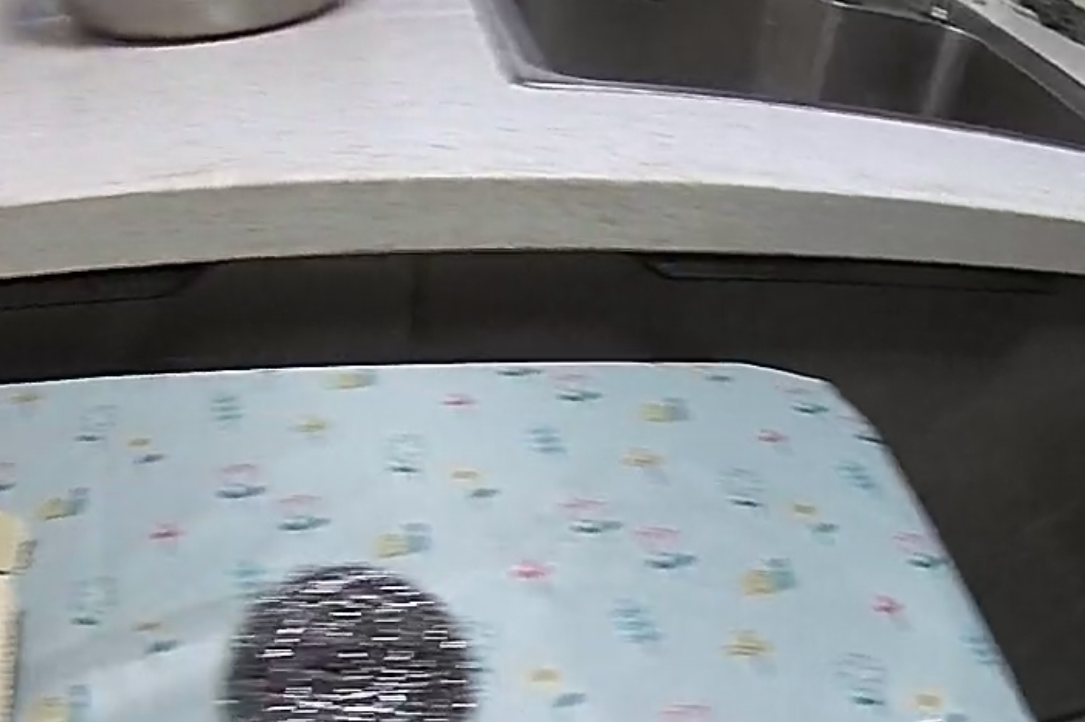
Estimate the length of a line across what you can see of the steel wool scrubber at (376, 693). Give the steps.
Physical span ≈ 7.3 cm
Opposite edges: (227, 664), (472, 713)
Span in the image = √((472 − 227)² + (713 − 664)²) = 250 px
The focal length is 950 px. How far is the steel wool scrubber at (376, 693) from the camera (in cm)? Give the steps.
Depth = focal length × physical span / span in the image = 950 × 7.3 / 250 = 27.7 cm
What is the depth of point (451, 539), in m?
0.347
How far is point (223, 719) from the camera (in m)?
0.280
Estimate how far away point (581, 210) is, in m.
0.438
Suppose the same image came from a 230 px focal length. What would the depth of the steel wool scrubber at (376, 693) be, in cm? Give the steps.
Depth = focal length × physical span / span in the image = 230 × 7.3 / 250 = 6.7 cm
